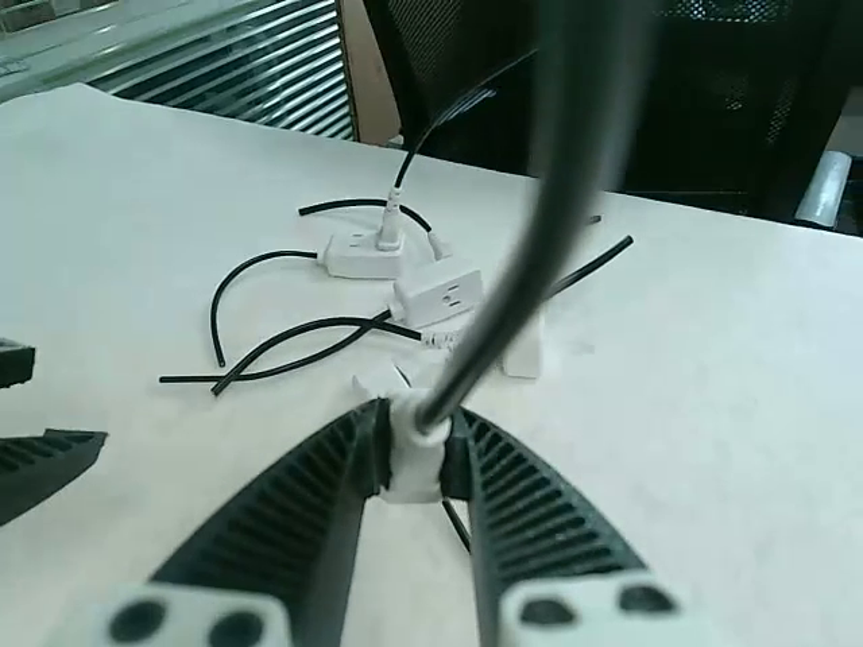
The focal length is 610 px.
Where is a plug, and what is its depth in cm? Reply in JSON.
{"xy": [438, 290], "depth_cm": 33.9}
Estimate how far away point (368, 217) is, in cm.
44.4
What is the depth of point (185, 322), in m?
0.36
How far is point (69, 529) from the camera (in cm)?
26.1
